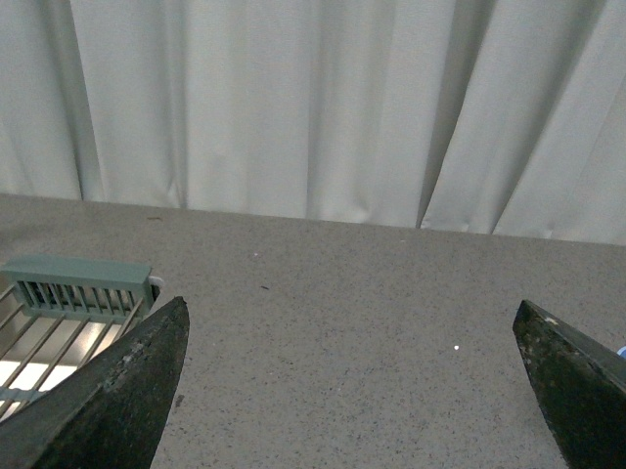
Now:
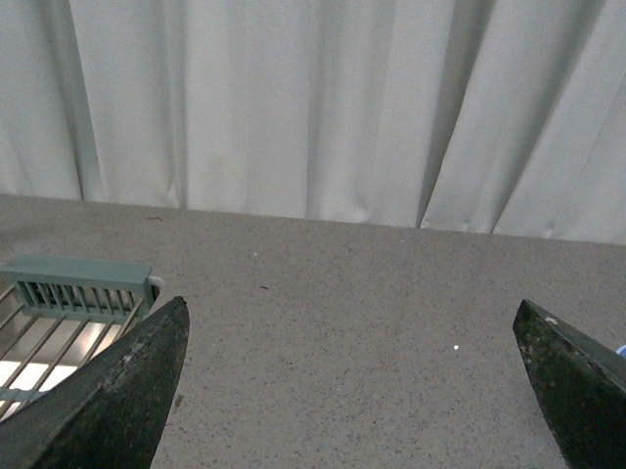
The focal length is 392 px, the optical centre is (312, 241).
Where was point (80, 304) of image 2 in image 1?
[80, 304]
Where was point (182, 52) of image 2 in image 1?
[183, 52]
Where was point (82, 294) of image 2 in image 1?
[82, 294]
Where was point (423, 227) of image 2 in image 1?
[423, 227]
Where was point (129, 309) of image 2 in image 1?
[129, 309]
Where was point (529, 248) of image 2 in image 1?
[529, 249]
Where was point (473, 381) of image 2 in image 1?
[474, 381]
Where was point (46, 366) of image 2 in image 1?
[46, 366]
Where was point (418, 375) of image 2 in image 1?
[418, 375]
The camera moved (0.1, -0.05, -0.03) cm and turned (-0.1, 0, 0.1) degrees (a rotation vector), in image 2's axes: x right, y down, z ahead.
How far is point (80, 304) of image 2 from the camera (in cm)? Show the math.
Same point in image 1: (80, 304)
Lens distortion: small
With the camera's turn undone = (80, 304) rotated by (0.1, 0, -0.1) degrees = (80, 304)
Parallax in x = 80 - 80 = 0 px, too small to triangulate
Depth by eye ≈ 52.5 cm
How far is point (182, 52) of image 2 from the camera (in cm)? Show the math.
Same point in image 1: (183, 52)
Lens distortion: small
With the camera's turn undone = (183, 52) rotated by (0.1, 0, -0.1) degrees = (183, 51)
Parallax in x = 183 - 182 = 1 px, too small to triangulate
Depth by eye ≈ 52.6 cm
